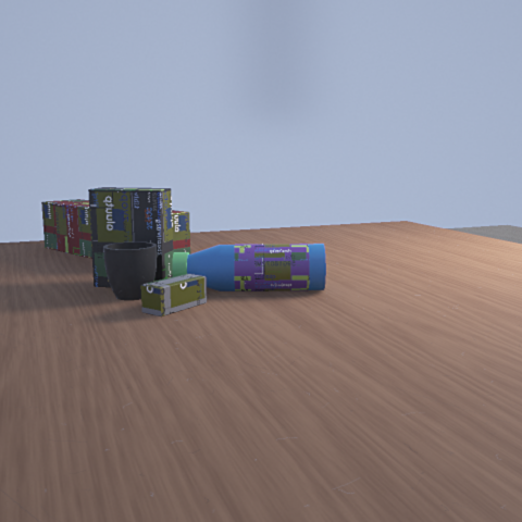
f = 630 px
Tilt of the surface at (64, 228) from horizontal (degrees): 90
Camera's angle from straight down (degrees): 79
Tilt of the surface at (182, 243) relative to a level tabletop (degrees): 90
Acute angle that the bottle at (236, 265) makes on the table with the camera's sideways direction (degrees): 1
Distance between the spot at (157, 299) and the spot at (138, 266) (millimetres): 55
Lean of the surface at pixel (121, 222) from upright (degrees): 0
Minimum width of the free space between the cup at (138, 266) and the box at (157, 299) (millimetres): 27
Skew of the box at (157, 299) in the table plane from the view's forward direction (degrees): 37
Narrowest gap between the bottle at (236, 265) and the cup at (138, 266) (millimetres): 14
